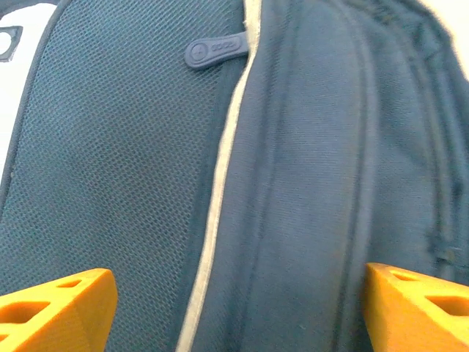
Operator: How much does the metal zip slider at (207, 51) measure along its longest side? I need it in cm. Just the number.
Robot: 2.7
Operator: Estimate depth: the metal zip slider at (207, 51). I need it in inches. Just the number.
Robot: 4.6
